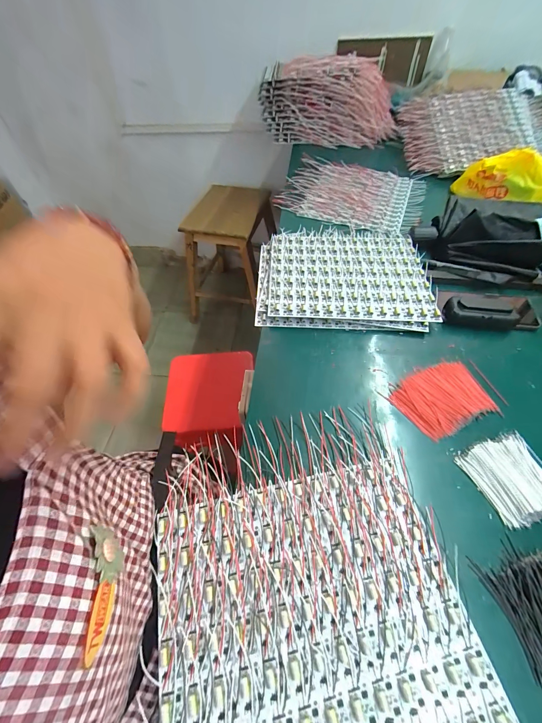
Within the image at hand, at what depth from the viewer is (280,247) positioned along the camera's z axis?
1.975 feet

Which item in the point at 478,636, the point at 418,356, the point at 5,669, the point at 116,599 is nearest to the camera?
the point at 5,669

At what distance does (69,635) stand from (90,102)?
5.139 ft

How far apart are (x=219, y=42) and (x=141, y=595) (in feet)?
3.273

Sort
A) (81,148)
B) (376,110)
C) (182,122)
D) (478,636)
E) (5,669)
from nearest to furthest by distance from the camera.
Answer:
(5,669)
(478,636)
(376,110)
(182,122)
(81,148)

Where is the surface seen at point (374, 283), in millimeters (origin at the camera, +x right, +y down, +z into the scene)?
(188, -142, 536)

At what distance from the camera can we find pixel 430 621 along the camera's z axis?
28.1cm

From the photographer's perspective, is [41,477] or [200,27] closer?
[41,477]

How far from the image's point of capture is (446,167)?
0.768m

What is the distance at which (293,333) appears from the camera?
499 mm

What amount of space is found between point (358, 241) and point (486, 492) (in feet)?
1.608

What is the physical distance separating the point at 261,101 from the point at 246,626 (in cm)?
119.8

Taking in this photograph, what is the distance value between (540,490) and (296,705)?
33.1cm

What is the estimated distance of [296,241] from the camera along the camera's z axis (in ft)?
2.022

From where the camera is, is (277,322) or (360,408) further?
(277,322)

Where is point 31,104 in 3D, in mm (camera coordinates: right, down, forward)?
(-949, -1014, 1163)

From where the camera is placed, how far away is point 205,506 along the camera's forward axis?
34.0 cm

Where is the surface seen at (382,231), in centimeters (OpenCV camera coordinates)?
(25.2, -29.5, 66.5)

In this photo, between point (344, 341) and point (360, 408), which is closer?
point (360, 408)

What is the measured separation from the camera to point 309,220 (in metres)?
0.708

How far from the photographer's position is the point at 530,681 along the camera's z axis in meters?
0.262

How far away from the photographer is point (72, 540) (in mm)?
179

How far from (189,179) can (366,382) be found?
4.933 ft
